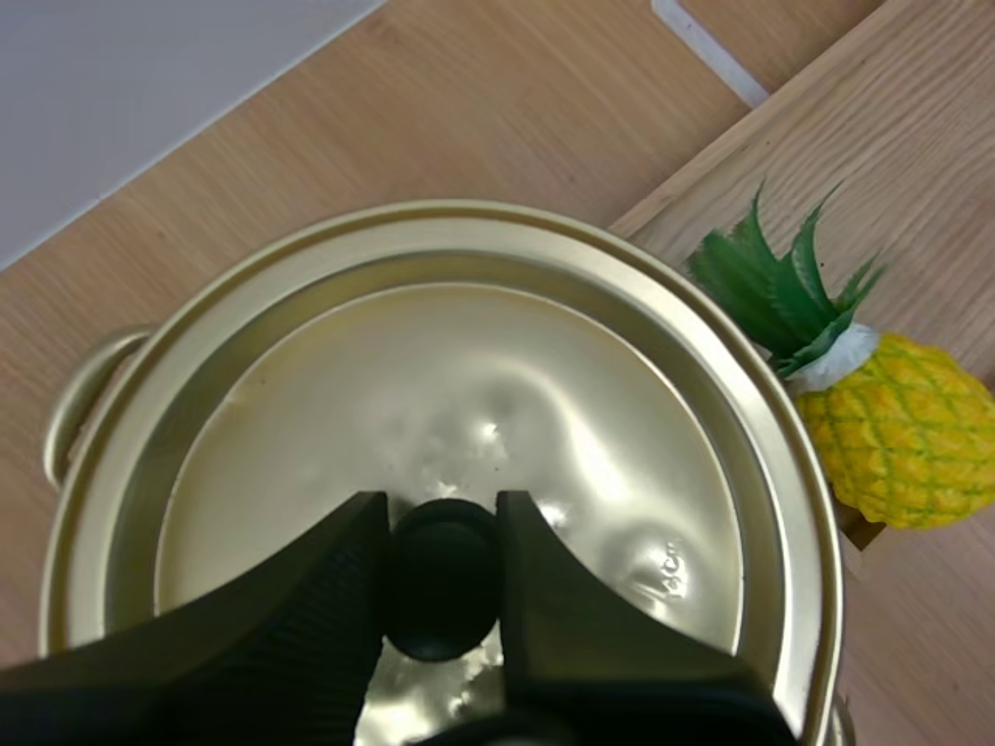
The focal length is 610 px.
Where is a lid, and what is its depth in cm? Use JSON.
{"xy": [423, 350], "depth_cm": 14.6}
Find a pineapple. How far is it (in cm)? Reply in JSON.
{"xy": [899, 423], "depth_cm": 18.9}
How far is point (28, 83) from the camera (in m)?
0.250
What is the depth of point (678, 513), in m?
0.142
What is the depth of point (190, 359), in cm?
13.8
